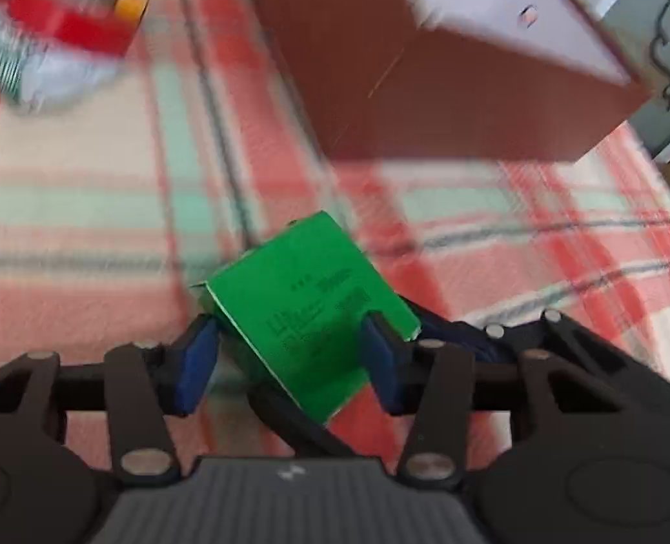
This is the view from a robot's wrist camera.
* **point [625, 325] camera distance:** 304 millimeters
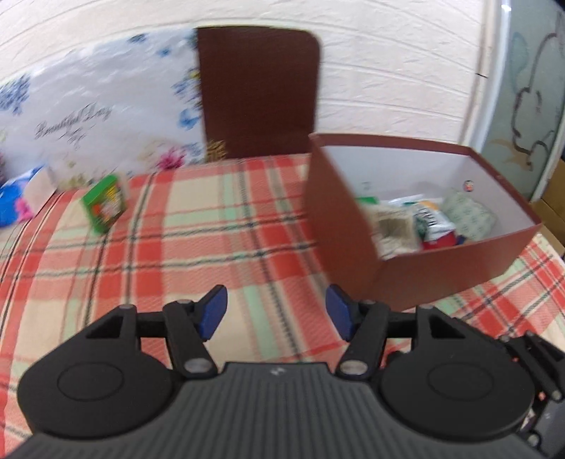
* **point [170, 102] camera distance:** 376 millimeters
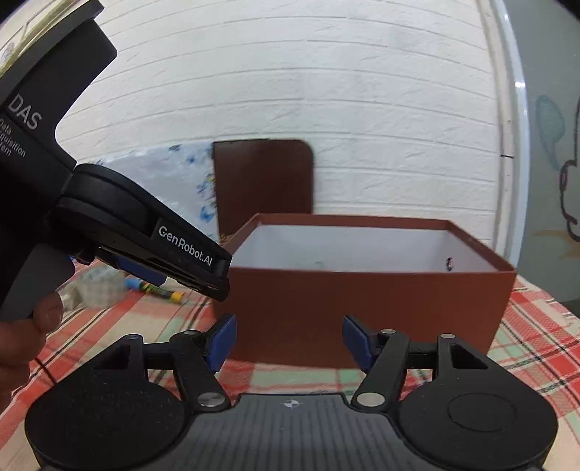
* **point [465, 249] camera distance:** 294 millimeters
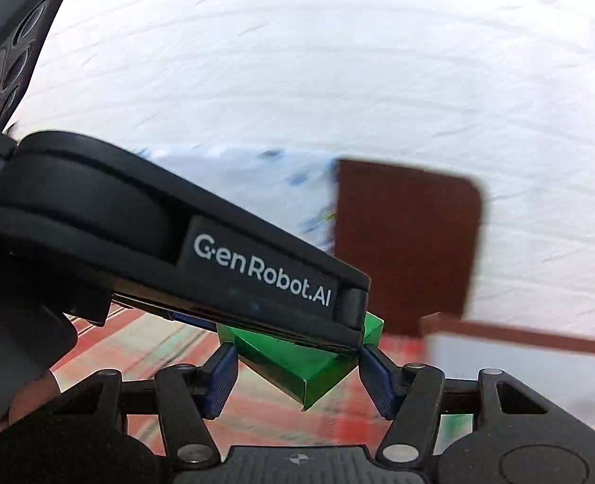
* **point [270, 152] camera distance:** 498 millimeters
